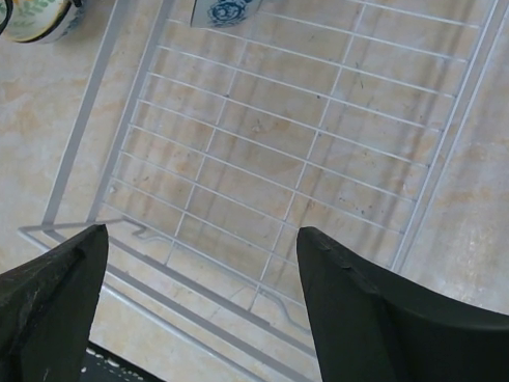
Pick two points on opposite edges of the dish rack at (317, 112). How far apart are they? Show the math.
Physical span ≈ 37.3 cm
Edge pixels: (104, 34), (440, 176)
Span in pixels = √((440 − 104)² + (176 − 34)²) = 365 px
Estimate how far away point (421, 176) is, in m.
0.33
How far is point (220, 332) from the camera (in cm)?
38.6
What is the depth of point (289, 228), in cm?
36.9
